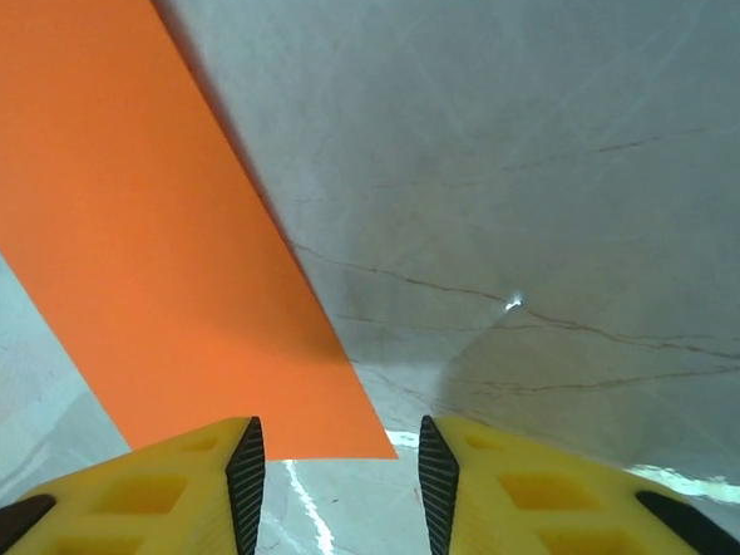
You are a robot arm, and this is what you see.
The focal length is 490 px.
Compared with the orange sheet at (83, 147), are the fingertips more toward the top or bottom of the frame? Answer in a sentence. The fingertips are nearer the bottom of the frame than the orange sheet at (83, 147).
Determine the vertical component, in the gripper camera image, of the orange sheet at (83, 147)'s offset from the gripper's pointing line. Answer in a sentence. Viewed through the wrist-mounted camera, the orange sheet is displaced vertically from the gripper's boresight by 45 mm up.
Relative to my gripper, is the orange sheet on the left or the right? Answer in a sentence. Aligning the TCP with the orange sheet requires a shift to the left.
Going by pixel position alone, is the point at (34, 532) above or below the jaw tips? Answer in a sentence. The point at (34, 532) appears below the jaw tips in the image.
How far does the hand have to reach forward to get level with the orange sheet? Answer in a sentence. Depth-wise, along the approach, the orange sheet lies in front of the fingers by 44 mm.
